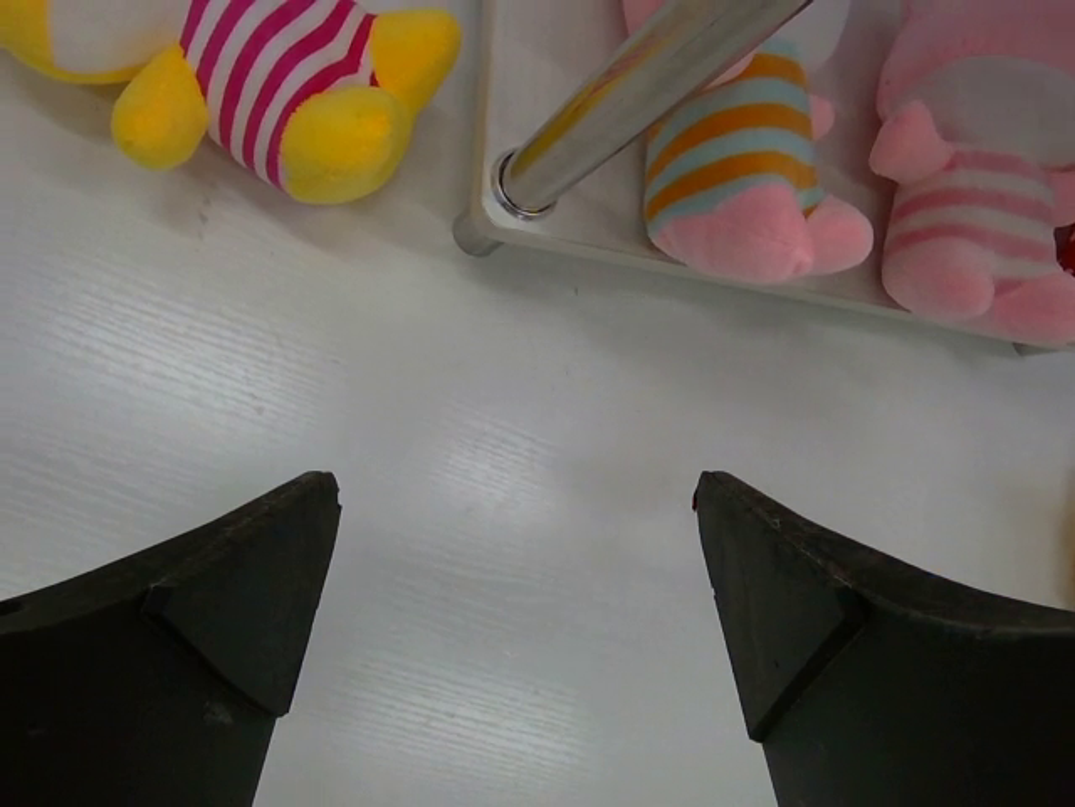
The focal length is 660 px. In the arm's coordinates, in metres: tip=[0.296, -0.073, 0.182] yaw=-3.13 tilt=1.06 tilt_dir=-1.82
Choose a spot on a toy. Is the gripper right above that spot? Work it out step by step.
Toy: at (308, 88)
Where the gripper would land: (375, 485)
Error right in the image ≈ -0.040 m
Error up in the image ≈ 0.143 m
Image right, in the arm's axes = (cos(yaw), sin(yaw)) = (cos(-3.13), sin(-3.13)) = (-1.000, -0.012)
Image up, in the arm's axes = (-sin(yaw), cos(yaw)) = (0.012, -1.000)
Move = error right · image right + error up · image up = -0.040 · (-1.000, -0.012) + 0.143 · (0.012, -1.000) = (0.042, -0.143) m
Goal = tip + move = (0.296, -0.073) + (0.042, -0.143) = (0.338, -0.216) m
Length of the move = √(0.042² + (-0.143)²) = 0.149 m
Lined up (within 0.02 m)? 0.149 ≥ 0.02, so no
